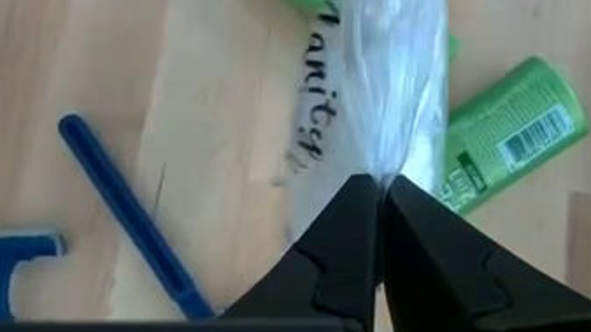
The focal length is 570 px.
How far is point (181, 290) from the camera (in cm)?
21.5
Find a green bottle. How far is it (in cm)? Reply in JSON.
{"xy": [521, 122], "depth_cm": 21.3}
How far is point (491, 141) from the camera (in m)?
0.21
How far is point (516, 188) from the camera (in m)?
0.23
